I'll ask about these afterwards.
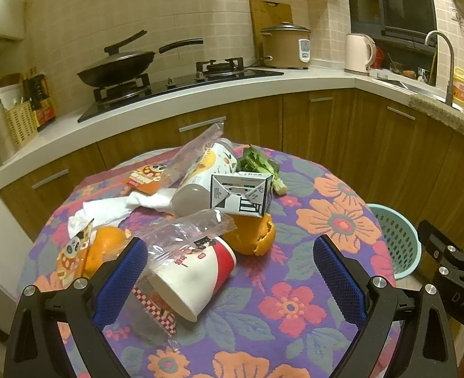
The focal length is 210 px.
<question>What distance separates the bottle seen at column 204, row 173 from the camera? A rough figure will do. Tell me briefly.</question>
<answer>Depth: 26 cm.</answer>
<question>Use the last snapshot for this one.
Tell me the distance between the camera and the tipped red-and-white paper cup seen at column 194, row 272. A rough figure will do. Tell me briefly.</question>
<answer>17 cm or so.</answer>
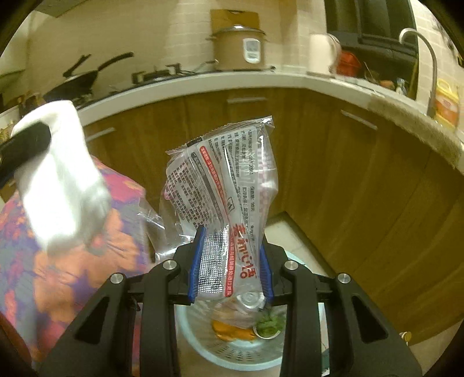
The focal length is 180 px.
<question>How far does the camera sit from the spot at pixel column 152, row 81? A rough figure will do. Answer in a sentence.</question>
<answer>That's 56 cm.</answer>
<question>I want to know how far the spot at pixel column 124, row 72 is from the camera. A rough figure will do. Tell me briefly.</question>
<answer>About 72 cm from the camera.</answer>
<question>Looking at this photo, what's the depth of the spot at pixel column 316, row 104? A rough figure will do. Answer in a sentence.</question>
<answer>It's 55 cm away.</answer>
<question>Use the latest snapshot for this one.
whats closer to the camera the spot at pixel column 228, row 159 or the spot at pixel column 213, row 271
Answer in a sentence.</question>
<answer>The spot at pixel column 213, row 271 is nearer.</answer>
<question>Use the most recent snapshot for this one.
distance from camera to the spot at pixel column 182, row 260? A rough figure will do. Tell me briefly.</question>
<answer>Looks like 8 cm.</answer>
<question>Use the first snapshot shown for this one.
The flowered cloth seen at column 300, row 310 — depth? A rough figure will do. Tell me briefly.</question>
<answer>Close to 18 cm.</answer>
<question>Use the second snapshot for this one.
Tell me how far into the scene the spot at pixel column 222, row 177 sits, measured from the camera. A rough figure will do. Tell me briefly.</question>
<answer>Maybe 11 cm.</answer>
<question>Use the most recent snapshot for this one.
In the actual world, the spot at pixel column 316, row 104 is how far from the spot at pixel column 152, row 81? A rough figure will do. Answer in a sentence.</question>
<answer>It comes to 63 cm.</answer>
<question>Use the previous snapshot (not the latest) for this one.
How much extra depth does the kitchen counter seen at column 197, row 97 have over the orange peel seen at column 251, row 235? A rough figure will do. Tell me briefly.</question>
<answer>by 30 cm</answer>
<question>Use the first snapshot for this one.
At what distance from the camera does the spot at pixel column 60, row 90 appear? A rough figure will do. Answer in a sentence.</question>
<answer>The spot at pixel column 60, row 90 sits about 68 cm away.</answer>
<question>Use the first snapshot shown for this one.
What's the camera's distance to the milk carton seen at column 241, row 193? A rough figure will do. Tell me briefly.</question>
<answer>Looks like 20 cm.</answer>
